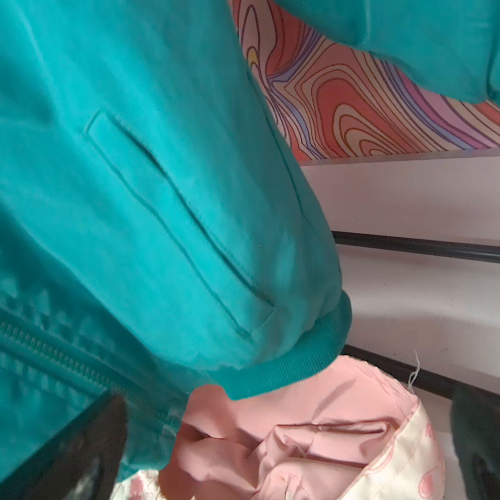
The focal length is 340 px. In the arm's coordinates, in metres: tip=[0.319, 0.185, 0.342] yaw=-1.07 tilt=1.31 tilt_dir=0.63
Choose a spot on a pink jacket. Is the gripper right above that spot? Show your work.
Pink jacket: pixel (320, 455)
Spot straight below the gripper: below the image
Offset right in the image ≈ -0.076 m
Offset up in the image ≈ 0.042 m
Image right, in the arm's axes = (cos(yaw), sin(yaw)) = (cos(-1.07), sin(-1.07)) = (0.480, -0.877)
Image up, in the arm's axes = (-sin(yaw), cos(yaw)) = (0.877, 0.480)
Move = offset right · image right + offset up · image up = -0.076 · (0.480, -0.877) + 0.042 · (0.877, 0.480) = (0.000, 0.087) m
Target = tip + move = (0.319, 0.185) + (0.000, 0.087) = (0.319, 0.272) m
Length of the move = √(0.000² + 0.087²) = 0.087 m
Lined up (within 0.02 m)? 0.087 ≥ 0.02, so no
